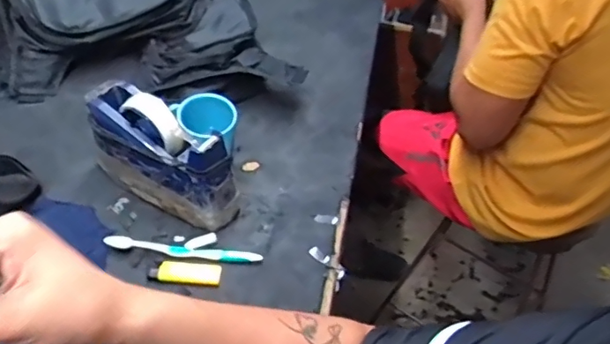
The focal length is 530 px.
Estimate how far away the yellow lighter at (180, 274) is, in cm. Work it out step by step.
Edges: (148, 269), (221, 275)
Real size across the line of sight ≈ 8.2 cm
Size in the image = √((221 − 148)² + (275 − 269)²) = 73 px
Distance from the camera = focal length × real size / size in the image = 530 × 8.2 / 73 = 59.5 cm
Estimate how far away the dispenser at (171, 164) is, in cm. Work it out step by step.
Edges: (86, 103), (239, 195)
Real size across the line of sight ≈ 22.0 cm
Size in the image = √((239 − 86)² + (195 − 103)²) = 179 px
Distance from the camera = focal length × real size / size in the image = 530 × 22.0 / 179 = 65.1 cm
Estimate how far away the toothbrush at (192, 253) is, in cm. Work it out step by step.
Edges: (103, 240), (261, 261)
Real size across the line of sight ≈ 18.7 cm
Size in the image = √((261 − 103)² + (261 − 240)²) = 159 px
Distance from the camera = focal length × real size / size in the image = 530 × 18.7 / 159 = 62.3 cm
